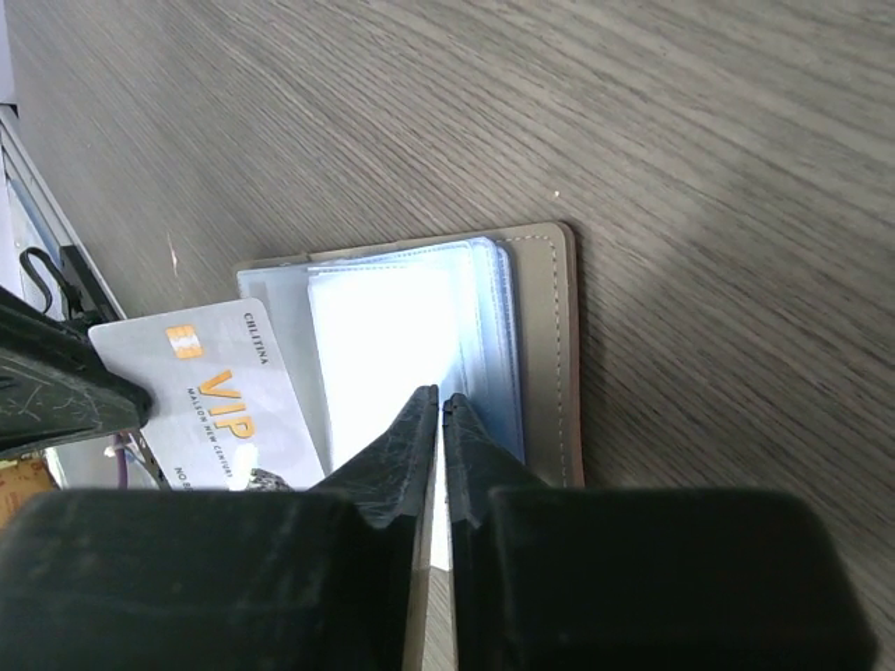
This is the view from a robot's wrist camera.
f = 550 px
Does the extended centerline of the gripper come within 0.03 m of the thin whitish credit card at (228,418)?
no
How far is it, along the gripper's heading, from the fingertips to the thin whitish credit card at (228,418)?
Something like 0.5 in.
